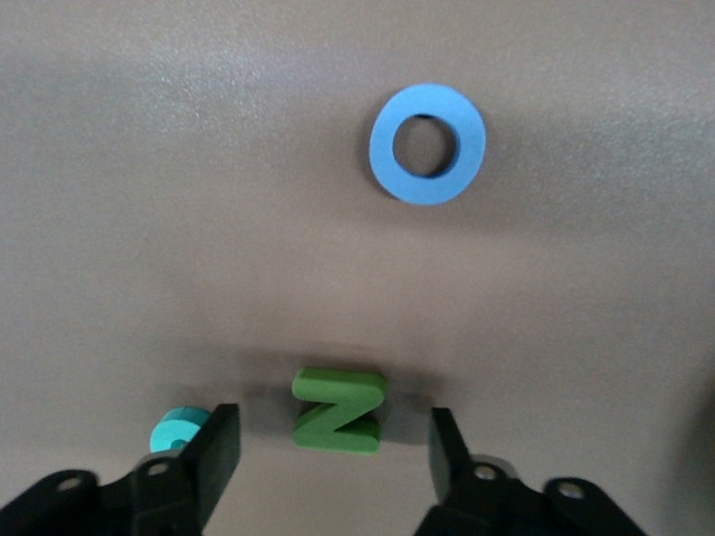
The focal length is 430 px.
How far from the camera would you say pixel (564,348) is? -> 14.5 cm
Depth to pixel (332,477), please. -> 16.9 cm
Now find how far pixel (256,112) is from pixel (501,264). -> 8.8 cm
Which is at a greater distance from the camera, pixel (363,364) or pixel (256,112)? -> pixel (363,364)
